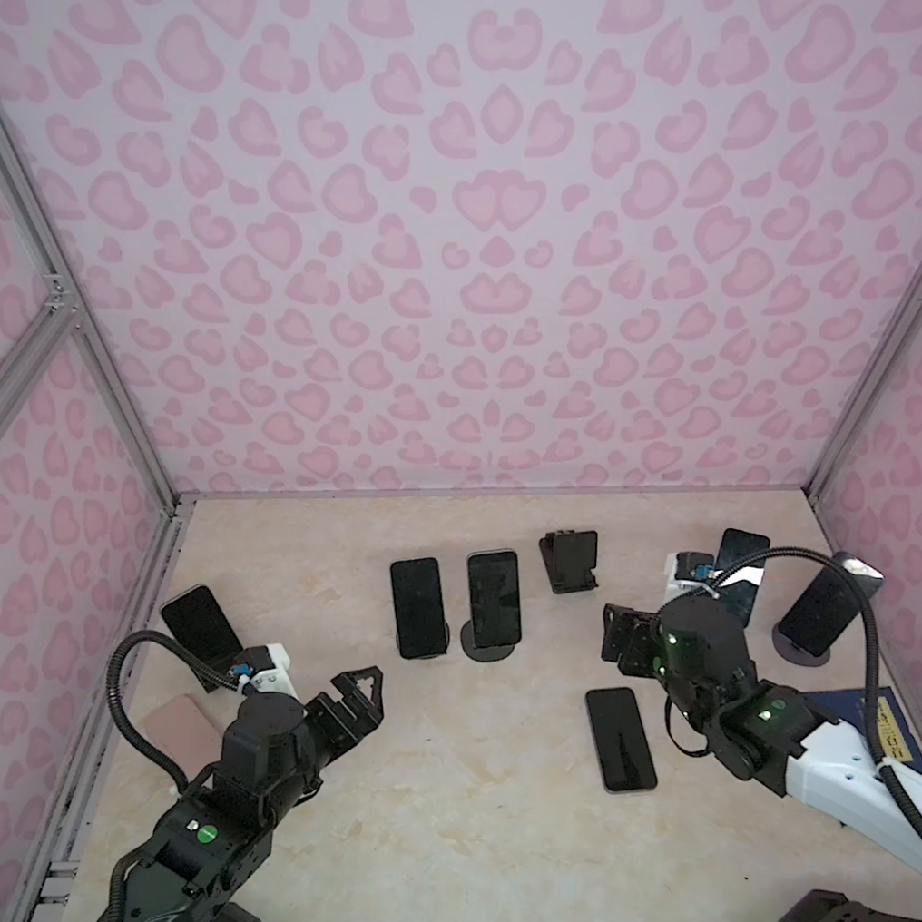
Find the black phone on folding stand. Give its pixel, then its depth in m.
(614, 730), 0.936 m
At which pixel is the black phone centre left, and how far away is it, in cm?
(419, 609), 96.8 cm
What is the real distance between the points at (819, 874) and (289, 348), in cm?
101.2
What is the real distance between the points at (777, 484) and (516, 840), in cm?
83.2
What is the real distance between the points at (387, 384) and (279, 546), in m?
0.331
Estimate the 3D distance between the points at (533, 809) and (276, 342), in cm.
76.3
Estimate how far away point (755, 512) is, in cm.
121.5
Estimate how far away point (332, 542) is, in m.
1.161
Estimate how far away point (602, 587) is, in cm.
109.3
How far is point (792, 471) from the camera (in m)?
1.253
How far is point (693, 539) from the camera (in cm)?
117.6
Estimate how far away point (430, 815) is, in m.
0.867
